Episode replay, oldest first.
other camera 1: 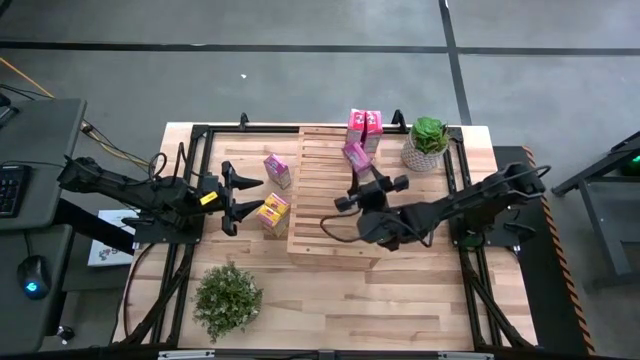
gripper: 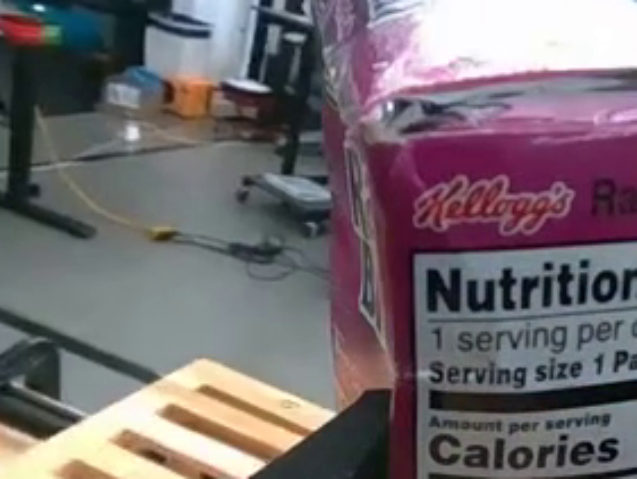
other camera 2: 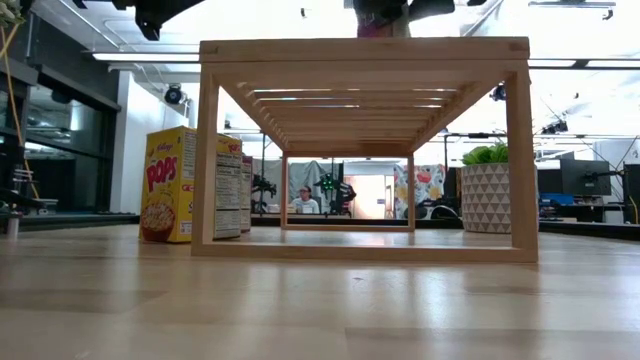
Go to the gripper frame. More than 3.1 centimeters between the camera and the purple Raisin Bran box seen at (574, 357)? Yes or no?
yes
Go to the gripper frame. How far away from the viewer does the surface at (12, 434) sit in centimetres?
57 centimeters
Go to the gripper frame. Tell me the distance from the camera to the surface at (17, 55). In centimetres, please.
324 centimeters
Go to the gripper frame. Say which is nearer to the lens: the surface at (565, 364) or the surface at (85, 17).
the surface at (565, 364)
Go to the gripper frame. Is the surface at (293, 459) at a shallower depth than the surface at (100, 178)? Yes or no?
yes
